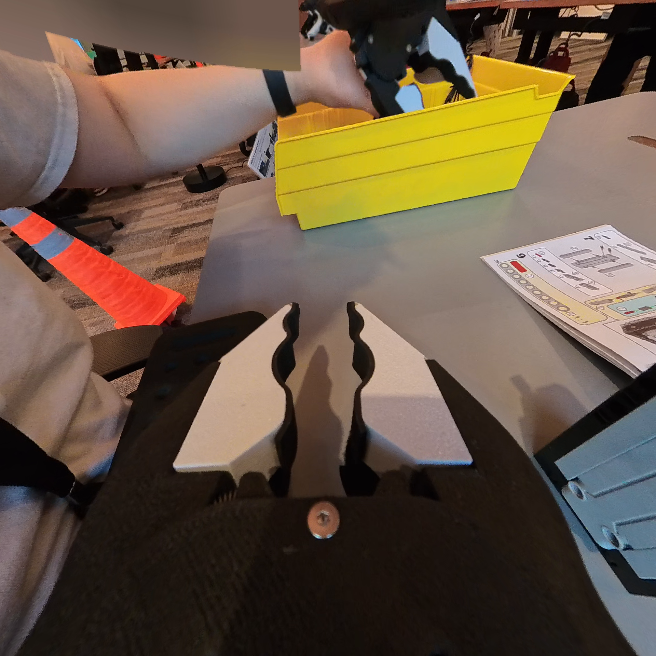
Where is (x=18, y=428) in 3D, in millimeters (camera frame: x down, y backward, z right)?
(60, -163, -183)

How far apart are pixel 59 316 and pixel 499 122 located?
425mm

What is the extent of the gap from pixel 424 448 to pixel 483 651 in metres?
0.033

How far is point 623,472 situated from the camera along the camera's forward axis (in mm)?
95

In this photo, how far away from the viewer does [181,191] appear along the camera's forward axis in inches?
97.64

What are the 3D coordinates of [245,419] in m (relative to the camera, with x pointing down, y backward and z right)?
(0.024, -0.074, -0.022)

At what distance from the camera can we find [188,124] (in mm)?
330

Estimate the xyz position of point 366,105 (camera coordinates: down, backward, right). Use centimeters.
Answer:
(-24.9, -30.8, 4.3)

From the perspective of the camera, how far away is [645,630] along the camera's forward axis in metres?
0.107

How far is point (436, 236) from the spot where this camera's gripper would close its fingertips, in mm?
203

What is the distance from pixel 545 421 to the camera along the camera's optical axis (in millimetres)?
162

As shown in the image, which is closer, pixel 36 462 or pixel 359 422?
pixel 359 422

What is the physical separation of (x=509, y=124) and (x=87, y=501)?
18.14 inches

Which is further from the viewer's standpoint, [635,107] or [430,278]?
[635,107]

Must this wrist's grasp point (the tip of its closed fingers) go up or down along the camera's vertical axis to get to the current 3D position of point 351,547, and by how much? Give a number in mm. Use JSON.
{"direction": "down", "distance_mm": 50}

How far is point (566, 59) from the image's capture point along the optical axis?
2.371m

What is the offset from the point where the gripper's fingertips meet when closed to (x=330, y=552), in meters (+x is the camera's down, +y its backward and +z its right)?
(0.051, 0.107, 0.002)

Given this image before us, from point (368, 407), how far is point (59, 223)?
2746 mm

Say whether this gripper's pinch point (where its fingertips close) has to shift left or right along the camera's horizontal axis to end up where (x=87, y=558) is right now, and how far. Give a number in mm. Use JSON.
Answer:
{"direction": "left", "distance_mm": 41}

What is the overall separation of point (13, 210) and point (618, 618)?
1.460 metres

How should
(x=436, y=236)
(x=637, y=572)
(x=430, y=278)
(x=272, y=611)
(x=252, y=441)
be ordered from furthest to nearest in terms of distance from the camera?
(x=436, y=236)
(x=430, y=278)
(x=637, y=572)
(x=252, y=441)
(x=272, y=611)

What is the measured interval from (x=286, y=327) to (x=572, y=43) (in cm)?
613.0

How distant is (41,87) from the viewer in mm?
234

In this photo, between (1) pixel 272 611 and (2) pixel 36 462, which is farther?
(2) pixel 36 462

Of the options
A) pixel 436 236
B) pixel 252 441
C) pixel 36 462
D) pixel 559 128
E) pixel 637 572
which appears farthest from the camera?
pixel 559 128

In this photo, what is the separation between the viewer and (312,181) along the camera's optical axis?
294 millimetres

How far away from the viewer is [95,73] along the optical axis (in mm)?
2182
